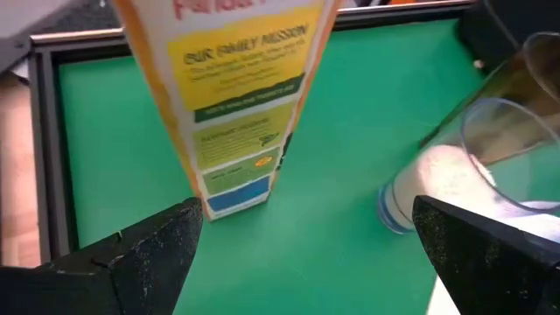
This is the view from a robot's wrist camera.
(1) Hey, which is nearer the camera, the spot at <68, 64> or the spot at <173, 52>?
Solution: The spot at <173, 52>.
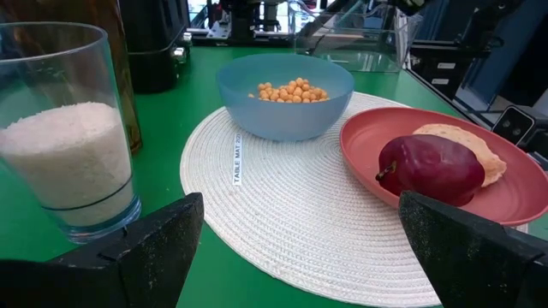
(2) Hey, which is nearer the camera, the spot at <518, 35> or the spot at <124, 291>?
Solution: The spot at <124, 291>.
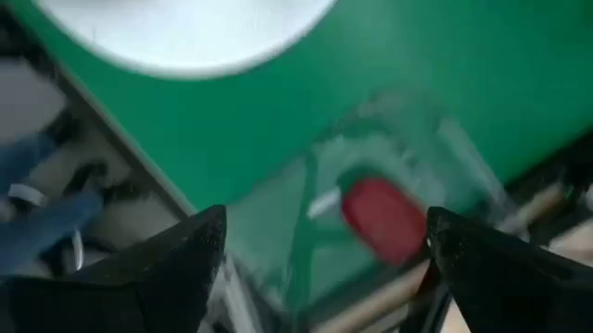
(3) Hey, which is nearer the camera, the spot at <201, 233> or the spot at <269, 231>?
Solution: The spot at <201, 233>.
